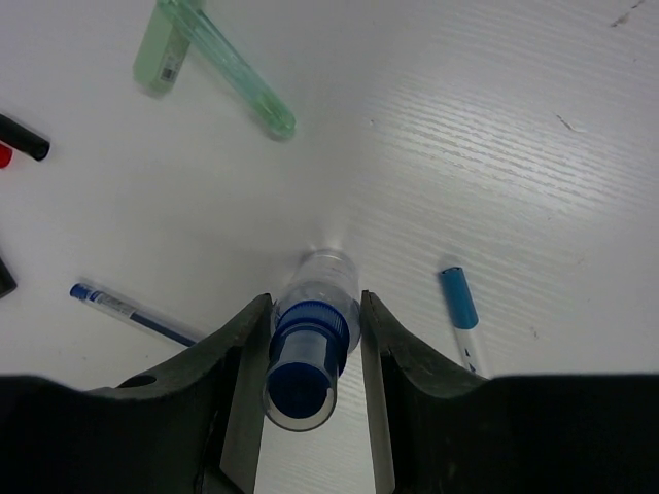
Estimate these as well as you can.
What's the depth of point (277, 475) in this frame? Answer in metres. 0.235 m
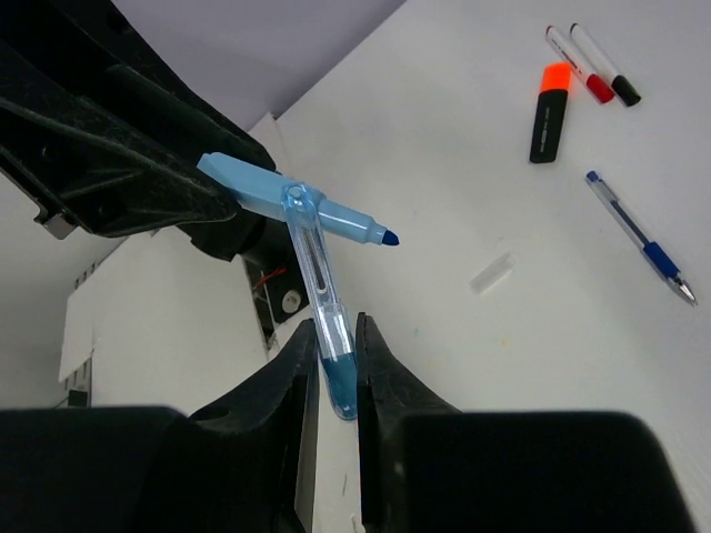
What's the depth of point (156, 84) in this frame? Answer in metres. 0.168 m
